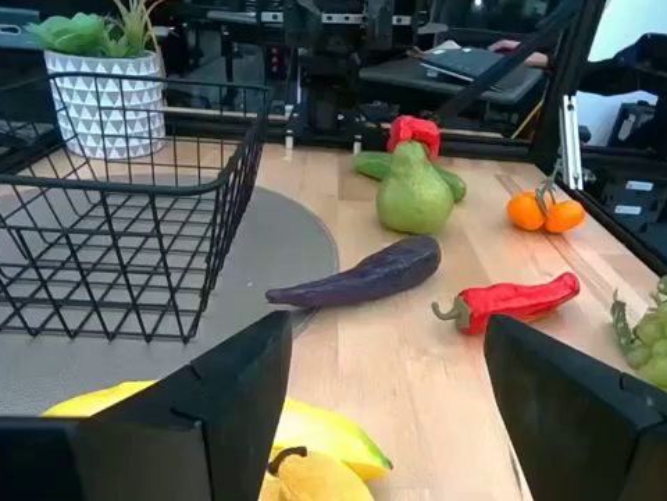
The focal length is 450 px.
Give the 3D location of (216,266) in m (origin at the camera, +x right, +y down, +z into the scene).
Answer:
(-0.099, 0.014, 0.383)

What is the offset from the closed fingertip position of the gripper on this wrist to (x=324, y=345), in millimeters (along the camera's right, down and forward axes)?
(-21, 51, 229)

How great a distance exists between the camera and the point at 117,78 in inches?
21.75

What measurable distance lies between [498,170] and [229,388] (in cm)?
70.1

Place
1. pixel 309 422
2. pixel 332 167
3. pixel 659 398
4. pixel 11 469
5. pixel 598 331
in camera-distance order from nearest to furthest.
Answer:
pixel 11 469, pixel 659 398, pixel 309 422, pixel 598 331, pixel 332 167

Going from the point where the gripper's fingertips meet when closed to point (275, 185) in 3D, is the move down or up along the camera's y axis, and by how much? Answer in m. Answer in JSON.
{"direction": "up", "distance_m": 0.104}

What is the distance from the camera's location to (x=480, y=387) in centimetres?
31.0

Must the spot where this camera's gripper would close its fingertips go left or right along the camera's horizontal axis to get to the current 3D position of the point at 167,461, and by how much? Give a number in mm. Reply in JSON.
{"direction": "left", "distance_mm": 33}

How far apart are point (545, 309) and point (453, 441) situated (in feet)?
0.522

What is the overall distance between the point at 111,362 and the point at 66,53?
461 mm

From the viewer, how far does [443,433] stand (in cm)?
27.4

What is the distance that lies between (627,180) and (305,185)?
56.5 centimetres

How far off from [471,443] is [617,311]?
0.645ft

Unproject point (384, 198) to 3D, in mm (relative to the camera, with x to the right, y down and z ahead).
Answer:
(56, -57, 491)

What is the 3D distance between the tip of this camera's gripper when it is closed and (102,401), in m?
0.189

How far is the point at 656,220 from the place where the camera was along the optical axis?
0.792 m

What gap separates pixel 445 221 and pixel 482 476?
29.0 cm

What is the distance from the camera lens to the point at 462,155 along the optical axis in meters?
0.738

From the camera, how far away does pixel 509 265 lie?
45.4 centimetres

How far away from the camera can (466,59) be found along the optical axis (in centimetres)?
106.8

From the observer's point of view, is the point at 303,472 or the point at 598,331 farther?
the point at 598,331

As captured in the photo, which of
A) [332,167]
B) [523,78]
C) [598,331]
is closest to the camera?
[598,331]

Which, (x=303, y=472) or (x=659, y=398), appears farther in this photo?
(x=303, y=472)

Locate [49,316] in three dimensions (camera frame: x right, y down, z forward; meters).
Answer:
(-0.211, 0.049, 0.338)

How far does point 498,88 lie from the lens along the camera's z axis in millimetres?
924

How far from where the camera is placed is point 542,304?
0.362 m

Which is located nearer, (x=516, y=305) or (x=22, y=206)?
(x=516, y=305)
